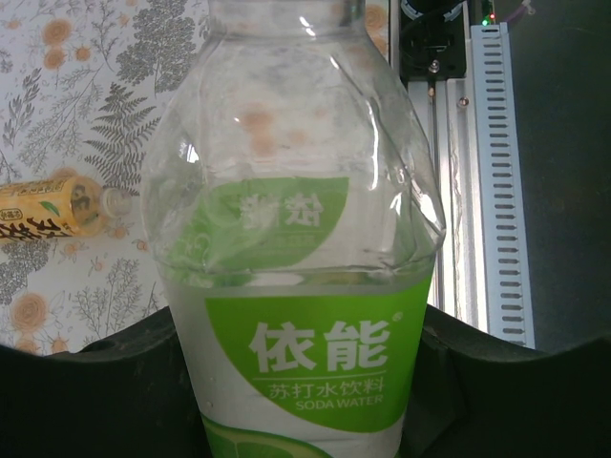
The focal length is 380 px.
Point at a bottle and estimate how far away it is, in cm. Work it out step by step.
Position in the image: (62, 207)
Opposite edges: (62, 178), (66, 235)
Size in the image = √((66 − 62)² + (235 − 178)²) = 57 px
Real size ≈ 5.7 cm
Distance from the camera = focal length × real size / size in the image = 380 × 5.7 / 57 = 38.0 cm
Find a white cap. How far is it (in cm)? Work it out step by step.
Position in the image: (115, 200)
Opposite edges: (100, 203), (131, 203)
Size in the image = 131 − 100 = 31 px
Real size ≈ 3.3 cm
Distance from the camera = focal length × real size / size in the image = 380 × 3.3 / 31 = 40.5 cm
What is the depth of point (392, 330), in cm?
7.0
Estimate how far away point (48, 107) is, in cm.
45.9
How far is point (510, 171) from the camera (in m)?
0.38
